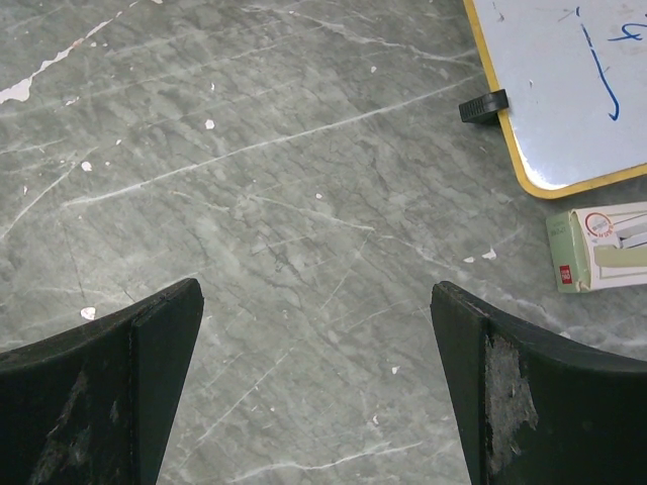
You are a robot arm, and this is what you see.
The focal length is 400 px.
Counting only the direction the gripper points, the small box located at (x=598, y=243) is ahead of the jaw tips by 0.076 m.
From the hand's current position, the small box located at (x=598, y=243) is to the right.
The arm's lateral step to align the jaws with the whiteboard located at (x=569, y=63) is 0.156 m to the right.
